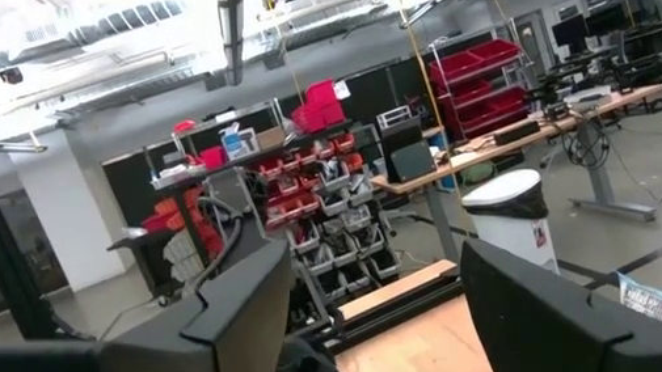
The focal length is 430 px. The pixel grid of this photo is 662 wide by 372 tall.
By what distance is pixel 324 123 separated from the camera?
2.511 m

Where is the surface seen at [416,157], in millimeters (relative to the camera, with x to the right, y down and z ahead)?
(515, -170, 2564)

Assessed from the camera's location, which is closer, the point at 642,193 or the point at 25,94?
the point at 642,193

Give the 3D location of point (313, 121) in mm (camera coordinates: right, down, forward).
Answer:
(-100, -383, 2503)

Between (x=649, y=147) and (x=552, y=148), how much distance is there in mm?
915

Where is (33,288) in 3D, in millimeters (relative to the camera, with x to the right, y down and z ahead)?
(-468, 162, 663)

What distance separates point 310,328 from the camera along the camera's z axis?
30.9cm

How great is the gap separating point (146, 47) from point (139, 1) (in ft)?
2.236

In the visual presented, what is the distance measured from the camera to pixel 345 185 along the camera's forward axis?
2.453 m

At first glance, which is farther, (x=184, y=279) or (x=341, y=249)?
(x=184, y=279)

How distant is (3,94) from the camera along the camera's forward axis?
4.009 metres

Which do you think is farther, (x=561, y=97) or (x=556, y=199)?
(x=556, y=199)

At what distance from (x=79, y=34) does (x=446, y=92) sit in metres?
3.549

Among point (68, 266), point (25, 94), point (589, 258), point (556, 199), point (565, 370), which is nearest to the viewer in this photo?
point (565, 370)

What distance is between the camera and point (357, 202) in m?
2.462

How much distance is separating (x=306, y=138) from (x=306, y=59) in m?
2.675

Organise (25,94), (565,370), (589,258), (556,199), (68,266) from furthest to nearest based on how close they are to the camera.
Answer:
(68,266) > (25,94) > (556,199) > (589,258) > (565,370)

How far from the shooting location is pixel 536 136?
2.525 m

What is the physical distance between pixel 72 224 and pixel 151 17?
2553 mm

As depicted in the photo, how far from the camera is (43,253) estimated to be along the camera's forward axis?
4.757 m

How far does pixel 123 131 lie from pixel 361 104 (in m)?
2.683

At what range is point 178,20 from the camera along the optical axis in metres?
3.886

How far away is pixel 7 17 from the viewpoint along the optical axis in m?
3.384
